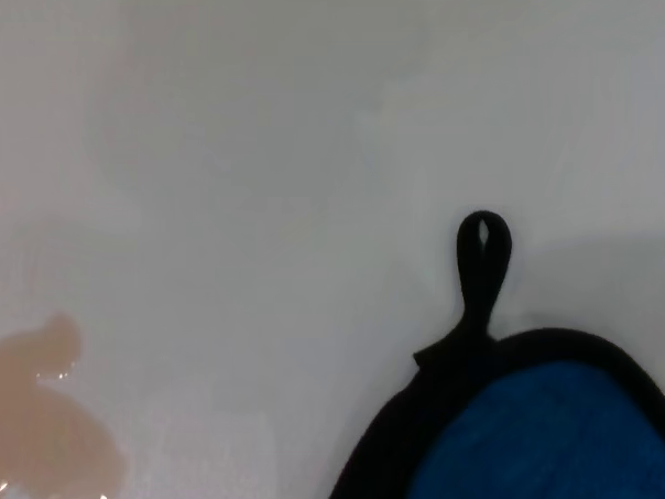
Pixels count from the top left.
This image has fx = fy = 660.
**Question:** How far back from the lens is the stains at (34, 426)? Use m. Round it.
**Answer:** It's 0.19 m away.

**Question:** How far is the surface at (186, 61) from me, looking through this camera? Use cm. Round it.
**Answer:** Estimated at 22 cm.

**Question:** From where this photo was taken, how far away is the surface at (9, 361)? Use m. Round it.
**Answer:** It's 0.19 m away.

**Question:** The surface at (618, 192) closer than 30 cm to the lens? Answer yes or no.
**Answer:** Yes.

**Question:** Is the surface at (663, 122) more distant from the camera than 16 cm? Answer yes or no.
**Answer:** Yes.

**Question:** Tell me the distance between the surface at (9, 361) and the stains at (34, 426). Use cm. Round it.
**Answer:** Around 2 cm.

